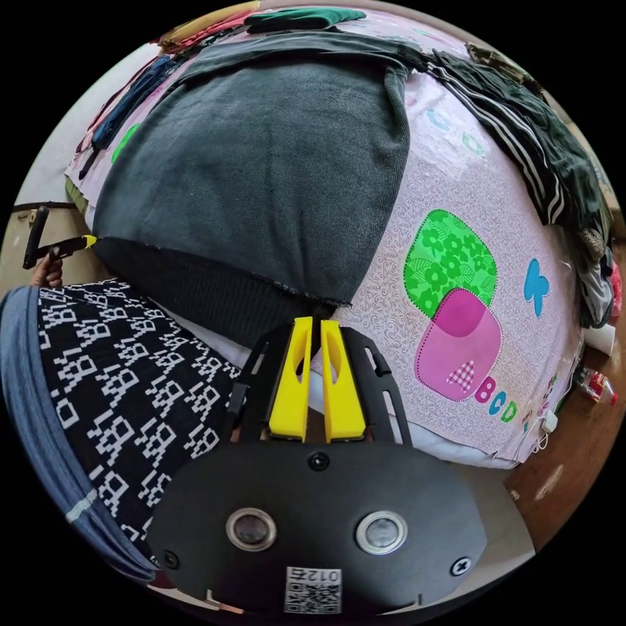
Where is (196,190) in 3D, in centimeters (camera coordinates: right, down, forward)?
(-14.5, -16.1, 17.0)

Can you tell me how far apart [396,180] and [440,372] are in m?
0.232

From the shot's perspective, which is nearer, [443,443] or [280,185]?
[280,185]

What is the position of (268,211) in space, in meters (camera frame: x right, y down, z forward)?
(-0.045, -0.111, 0.171)

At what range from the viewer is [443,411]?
0.649 feet

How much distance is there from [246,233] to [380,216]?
14.3 centimetres

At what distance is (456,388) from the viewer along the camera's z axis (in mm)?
192

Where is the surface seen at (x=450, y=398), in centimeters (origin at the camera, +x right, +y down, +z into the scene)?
(19.2, 11.0, 19.5)

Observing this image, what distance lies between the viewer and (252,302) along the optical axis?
0.188m

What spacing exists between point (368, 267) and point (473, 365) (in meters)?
0.199

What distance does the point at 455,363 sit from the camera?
0.188 meters

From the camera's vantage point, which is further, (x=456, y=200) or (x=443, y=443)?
(x=443, y=443)

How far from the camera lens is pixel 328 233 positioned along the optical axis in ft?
0.549

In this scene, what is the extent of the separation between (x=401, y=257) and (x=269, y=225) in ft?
0.471

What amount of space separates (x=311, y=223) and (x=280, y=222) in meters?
0.032

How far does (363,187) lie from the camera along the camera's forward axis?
159mm

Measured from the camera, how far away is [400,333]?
0.185 meters

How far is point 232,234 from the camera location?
180mm

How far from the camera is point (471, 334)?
181 millimetres

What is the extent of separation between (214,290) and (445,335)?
0.273 metres
